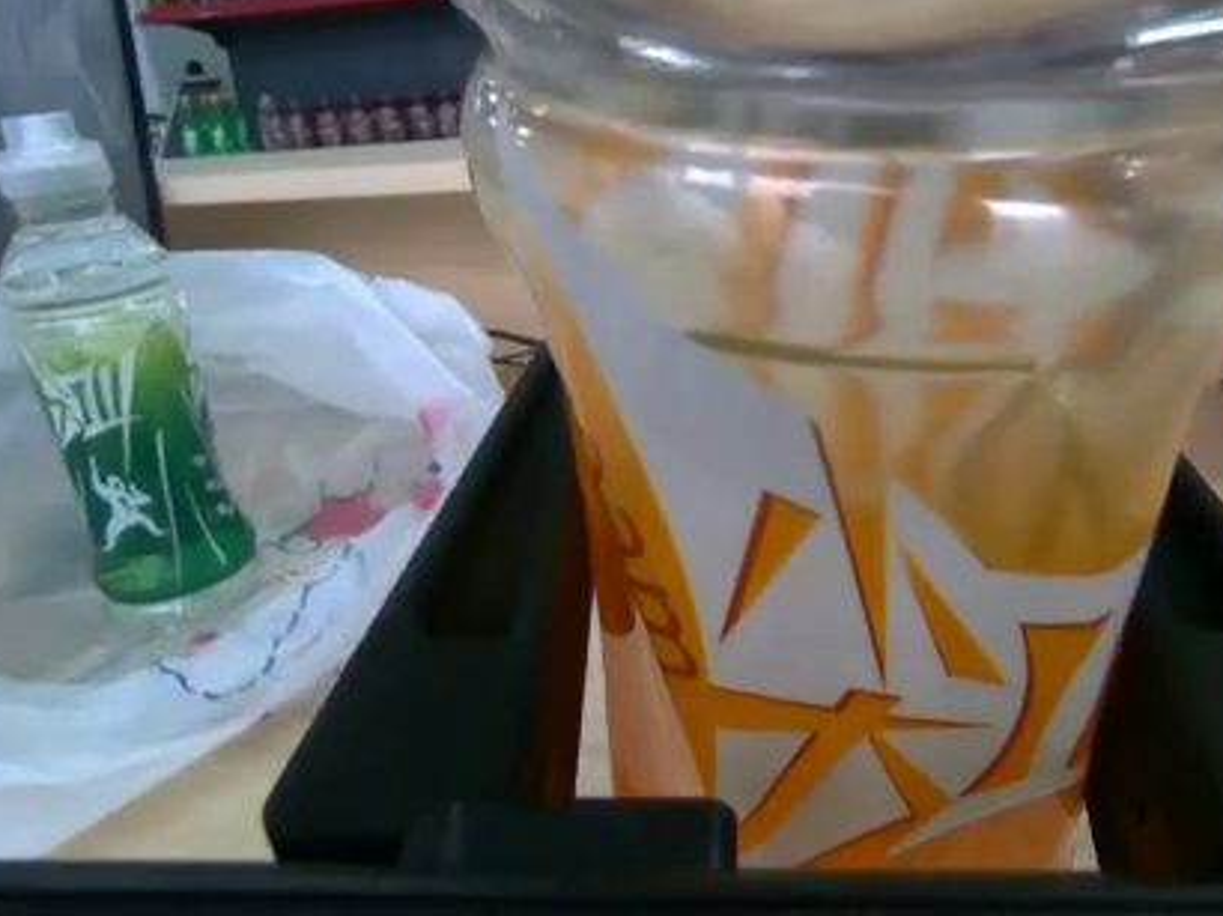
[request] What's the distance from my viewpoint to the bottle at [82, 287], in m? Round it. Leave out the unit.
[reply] 0.41
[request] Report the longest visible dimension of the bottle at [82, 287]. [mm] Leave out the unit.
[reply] 231
